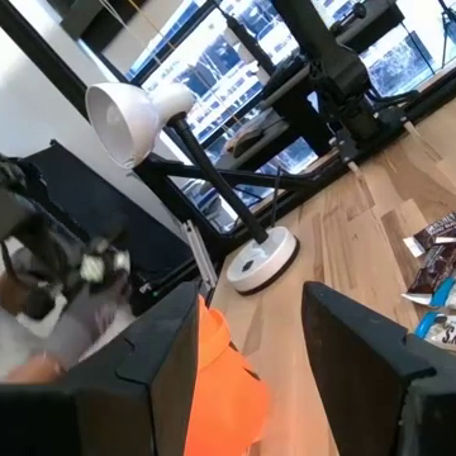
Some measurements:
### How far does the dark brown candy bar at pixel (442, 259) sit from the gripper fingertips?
32.4 centimeters.

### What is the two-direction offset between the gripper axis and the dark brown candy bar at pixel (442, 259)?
19.3 centimeters to the right / 9.9 centimeters down.

